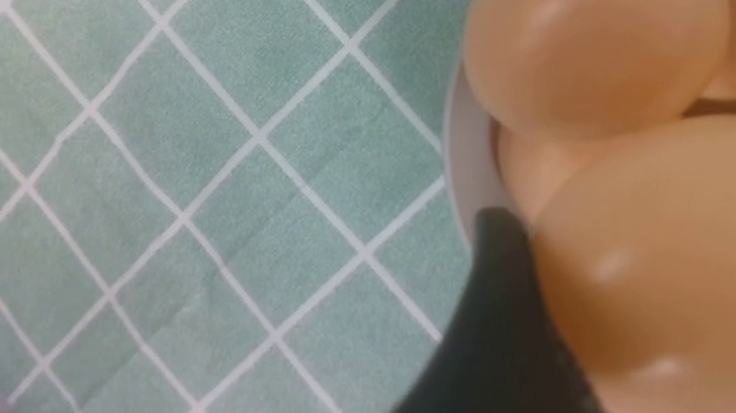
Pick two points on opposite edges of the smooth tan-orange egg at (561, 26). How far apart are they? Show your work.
Actual span ≈ 4.7 cm
Edge pixels: (466, 29), (727, 22)
Span in the image = √((727 − 466)² + (29 − 22)²) = 261 px
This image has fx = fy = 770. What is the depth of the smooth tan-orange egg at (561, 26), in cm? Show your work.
Depth = focal length × actual span ÷ span in the image = 770 × 4.7 ÷ 261 = 13.9 cm
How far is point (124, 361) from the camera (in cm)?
26.1
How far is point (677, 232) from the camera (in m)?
0.097
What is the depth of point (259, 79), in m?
0.236
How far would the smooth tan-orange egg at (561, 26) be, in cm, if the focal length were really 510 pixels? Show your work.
Depth = focal length × actual span ÷ span in the image = 510 × 4.7 ÷ 261 = 9.2 cm
